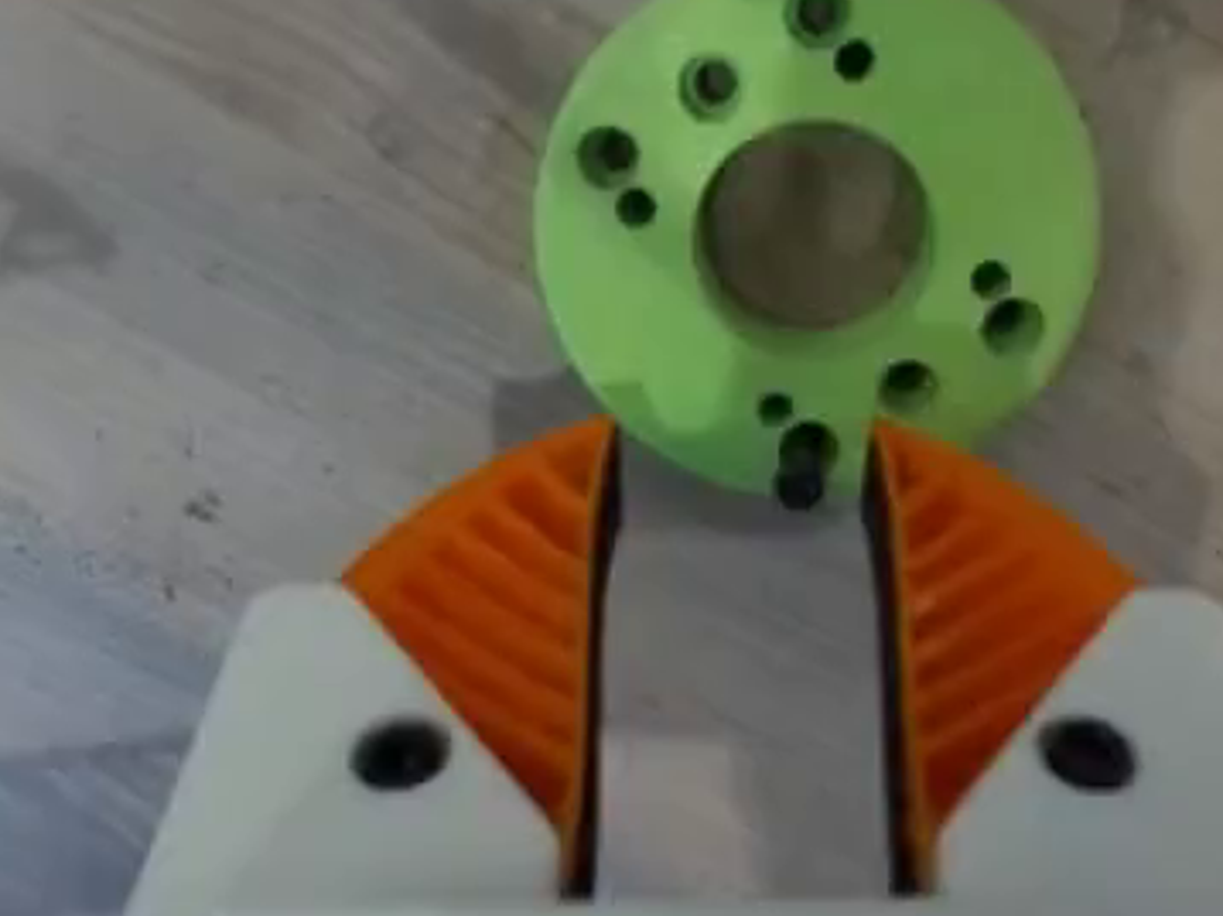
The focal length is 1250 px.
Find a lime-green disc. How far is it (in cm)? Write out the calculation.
Position in the image: (859, 42)
Edges: (561, 331), (1071, 98)
Size in the image = sqrt((1071 - 561)^2 + (331 - 98)^2) = 561 px
Actual size: about 8.7 cm
Distance = focal length * actual size / size in the image = 1250 * 8.7 / 561 = 19.4 cm
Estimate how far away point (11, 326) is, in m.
0.23
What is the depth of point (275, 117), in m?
0.22
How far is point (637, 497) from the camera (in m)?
0.24
